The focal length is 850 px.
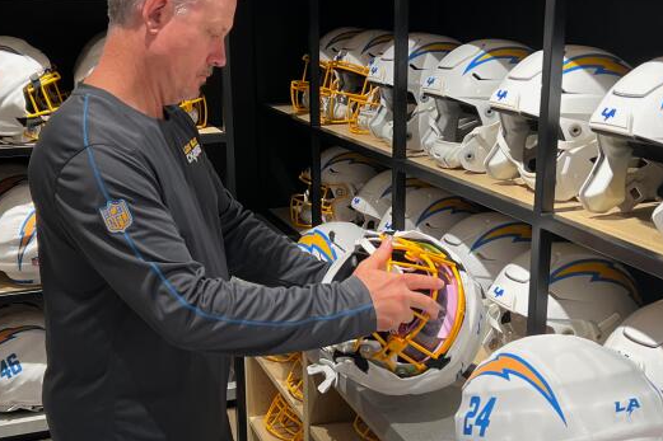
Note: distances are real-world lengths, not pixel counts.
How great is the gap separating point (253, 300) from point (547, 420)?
19.0 inches

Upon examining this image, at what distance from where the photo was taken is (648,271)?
1347mm

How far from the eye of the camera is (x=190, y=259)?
4.51 feet

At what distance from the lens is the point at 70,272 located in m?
1.47

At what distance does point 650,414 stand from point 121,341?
0.87 m

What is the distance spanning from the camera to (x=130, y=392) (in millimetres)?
1514

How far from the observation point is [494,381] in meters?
1.31

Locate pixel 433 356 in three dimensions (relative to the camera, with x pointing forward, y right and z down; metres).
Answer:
(1.59, 0.19, 0.25)

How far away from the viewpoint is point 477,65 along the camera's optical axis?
1930 mm

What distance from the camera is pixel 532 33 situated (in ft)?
7.26

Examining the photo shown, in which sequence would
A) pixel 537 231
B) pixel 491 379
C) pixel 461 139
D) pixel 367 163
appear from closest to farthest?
pixel 491 379 < pixel 537 231 < pixel 461 139 < pixel 367 163

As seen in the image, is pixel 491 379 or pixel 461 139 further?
pixel 461 139

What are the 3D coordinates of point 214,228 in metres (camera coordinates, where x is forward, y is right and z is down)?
(1.64, -0.23, 0.01)

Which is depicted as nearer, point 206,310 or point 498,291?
point 206,310

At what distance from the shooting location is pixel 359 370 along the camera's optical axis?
1670 millimetres

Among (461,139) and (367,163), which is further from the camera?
(367,163)

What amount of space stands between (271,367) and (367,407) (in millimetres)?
872

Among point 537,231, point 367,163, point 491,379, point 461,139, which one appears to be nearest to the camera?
point 491,379

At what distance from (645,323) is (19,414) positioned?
199 centimetres

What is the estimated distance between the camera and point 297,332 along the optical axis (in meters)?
1.37

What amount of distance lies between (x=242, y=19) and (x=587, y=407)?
2321mm

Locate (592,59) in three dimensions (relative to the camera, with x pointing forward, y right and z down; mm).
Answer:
(1647, 499, -310)

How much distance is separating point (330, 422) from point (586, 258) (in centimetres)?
79
